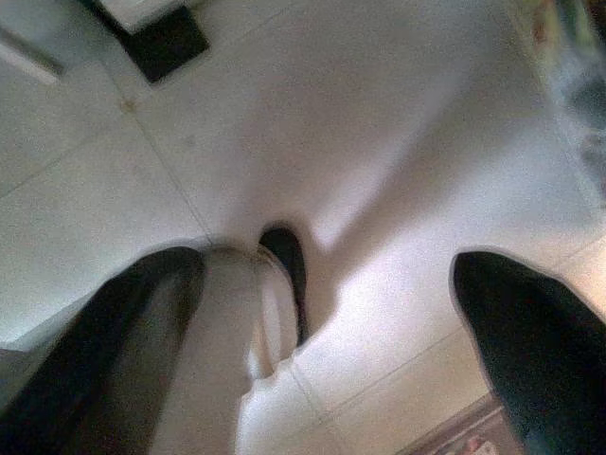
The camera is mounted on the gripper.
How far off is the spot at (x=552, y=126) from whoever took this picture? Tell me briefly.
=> 62.5cm.
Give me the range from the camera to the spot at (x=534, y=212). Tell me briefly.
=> Somewhere near 62.8cm.
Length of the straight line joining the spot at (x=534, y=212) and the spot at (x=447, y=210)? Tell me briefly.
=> approx 14.2cm
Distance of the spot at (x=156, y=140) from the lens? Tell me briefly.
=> Its depth is about 62.9cm.
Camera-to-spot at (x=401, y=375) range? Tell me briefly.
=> Around 65.2cm.
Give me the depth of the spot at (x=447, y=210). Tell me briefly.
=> Around 63.4cm.
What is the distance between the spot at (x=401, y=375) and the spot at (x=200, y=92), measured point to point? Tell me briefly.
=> ~58.0cm
